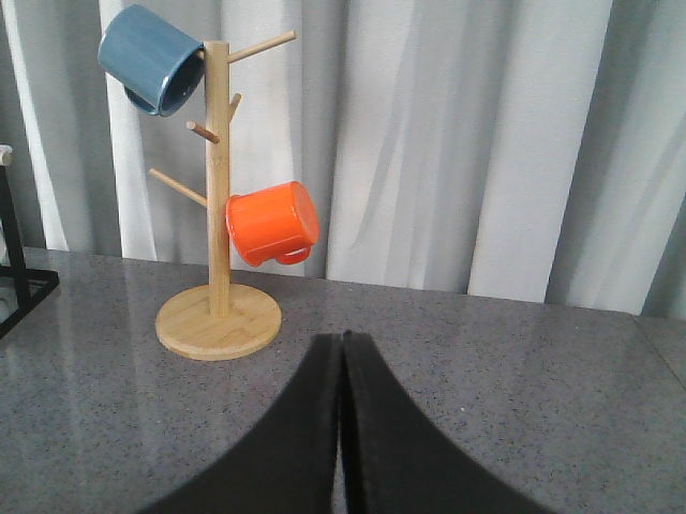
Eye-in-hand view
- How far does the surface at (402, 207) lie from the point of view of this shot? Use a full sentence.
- Looking through the camera, the surface at (402, 207) is about 0.627 m away.
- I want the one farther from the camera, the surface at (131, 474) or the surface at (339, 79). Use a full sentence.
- Of the surface at (131, 474) and the surface at (339, 79), the one with the larger depth is the surface at (339, 79).
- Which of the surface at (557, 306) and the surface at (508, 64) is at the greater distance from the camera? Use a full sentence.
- Comparing the surface at (557, 306) with the surface at (508, 64), the object at greater depth is the surface at (557, 306).
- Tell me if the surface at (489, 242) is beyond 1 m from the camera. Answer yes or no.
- No.
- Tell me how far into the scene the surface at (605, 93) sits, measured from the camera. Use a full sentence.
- The camera is separated from the surface at (605, 93) by 0.571 m.
